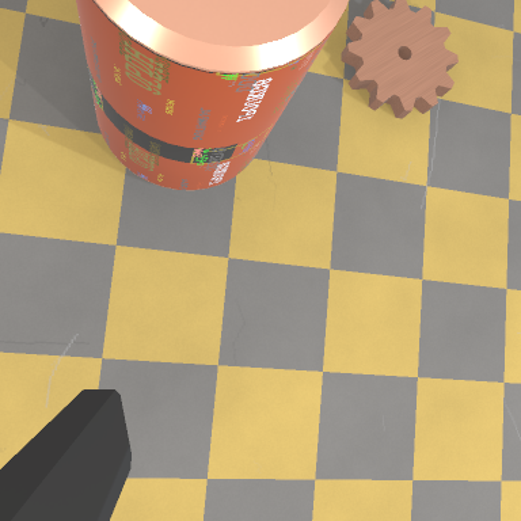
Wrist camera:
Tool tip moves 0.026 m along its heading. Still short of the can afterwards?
yes
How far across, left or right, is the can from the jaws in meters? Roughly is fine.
left by 0.03
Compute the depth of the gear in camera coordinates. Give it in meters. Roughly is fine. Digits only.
0.28
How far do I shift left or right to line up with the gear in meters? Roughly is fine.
right by 0.02
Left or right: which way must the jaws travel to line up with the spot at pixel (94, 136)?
left
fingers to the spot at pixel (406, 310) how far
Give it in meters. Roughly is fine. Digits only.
0.16
